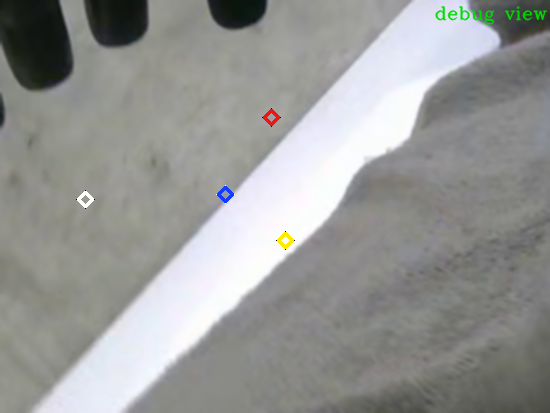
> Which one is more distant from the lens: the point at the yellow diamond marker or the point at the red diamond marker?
point at the red diamond marker
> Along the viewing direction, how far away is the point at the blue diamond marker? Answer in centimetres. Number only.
75.3
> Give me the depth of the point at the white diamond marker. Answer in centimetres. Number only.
67.1
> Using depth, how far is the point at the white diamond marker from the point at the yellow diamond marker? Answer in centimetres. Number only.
24.1
